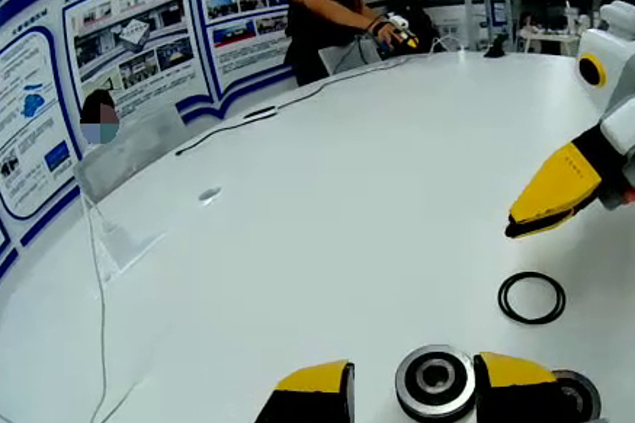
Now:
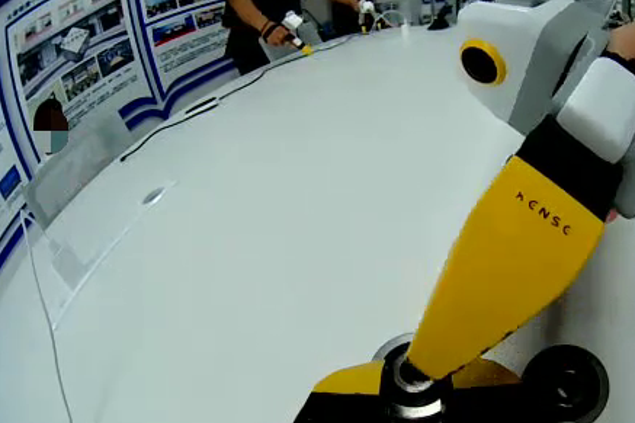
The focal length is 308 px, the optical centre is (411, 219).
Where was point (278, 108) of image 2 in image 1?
[336, 124]
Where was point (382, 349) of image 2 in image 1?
[409, 357]
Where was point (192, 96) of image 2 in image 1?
[249, 99]
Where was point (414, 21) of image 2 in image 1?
[471, 45]
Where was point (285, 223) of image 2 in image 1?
[337, 234]
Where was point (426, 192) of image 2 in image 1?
[468, 219]
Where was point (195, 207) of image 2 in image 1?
[251, 208]
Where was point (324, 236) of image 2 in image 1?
[372, 249]
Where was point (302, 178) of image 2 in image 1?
[356, 194]
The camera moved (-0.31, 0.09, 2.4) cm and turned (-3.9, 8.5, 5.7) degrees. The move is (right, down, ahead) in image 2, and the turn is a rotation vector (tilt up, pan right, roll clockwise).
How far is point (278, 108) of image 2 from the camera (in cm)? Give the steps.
Match in image 1: (336, 124)
Lens distortion: too large to triangulate
Depth ~ 50.7 cm
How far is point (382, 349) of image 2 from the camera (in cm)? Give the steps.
Match in image 1: (409, 357)
Lens distortion: too large to triangulate
Depth ~ 13.0 cm
